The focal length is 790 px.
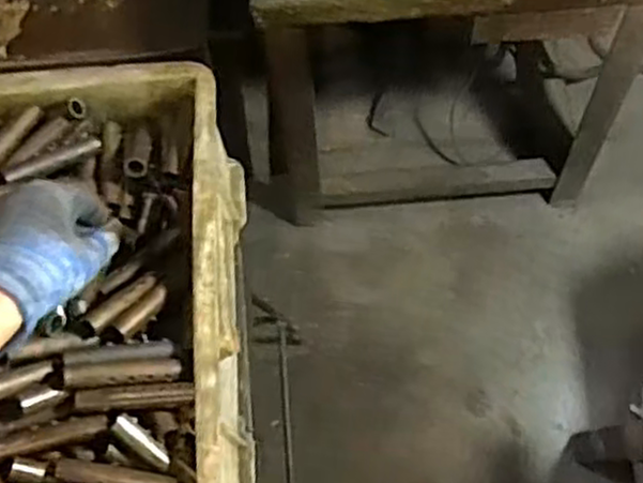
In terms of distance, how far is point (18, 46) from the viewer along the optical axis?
1158mm

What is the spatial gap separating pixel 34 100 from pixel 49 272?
233 millimetres

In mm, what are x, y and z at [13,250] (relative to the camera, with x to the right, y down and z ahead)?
(-174, 5, 455)

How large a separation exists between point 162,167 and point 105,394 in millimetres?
192

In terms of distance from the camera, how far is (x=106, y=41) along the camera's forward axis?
3.732ft

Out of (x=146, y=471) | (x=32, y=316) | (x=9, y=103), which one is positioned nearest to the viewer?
(x=32, y=316)

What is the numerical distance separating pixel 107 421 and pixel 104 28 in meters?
0.780

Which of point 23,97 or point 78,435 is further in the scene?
point 23,97

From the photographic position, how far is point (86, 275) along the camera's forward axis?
1.589 ft

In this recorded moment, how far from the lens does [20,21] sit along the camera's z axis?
3.827 ft

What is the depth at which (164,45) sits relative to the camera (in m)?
1.097

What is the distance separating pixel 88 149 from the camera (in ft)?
2.065

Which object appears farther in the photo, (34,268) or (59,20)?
(59,20)

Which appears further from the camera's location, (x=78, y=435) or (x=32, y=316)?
(x=78, y=435)

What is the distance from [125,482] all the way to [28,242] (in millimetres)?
168

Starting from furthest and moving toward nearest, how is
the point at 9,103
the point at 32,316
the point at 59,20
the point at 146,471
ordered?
the point at 59,20 → the point at 9,103 → the point at 146,471 → the point at 32,316

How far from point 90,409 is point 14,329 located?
0.105 metres

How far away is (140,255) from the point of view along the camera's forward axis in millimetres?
615

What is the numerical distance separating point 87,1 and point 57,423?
2.719 feet

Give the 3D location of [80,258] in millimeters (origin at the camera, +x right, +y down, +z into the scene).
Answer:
(-143, 10, 479)

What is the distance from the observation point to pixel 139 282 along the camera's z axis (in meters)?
0.589

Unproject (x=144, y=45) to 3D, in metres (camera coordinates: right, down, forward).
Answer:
(-0.239, -0.267, 1.094)

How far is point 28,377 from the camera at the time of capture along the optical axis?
20.71 inches
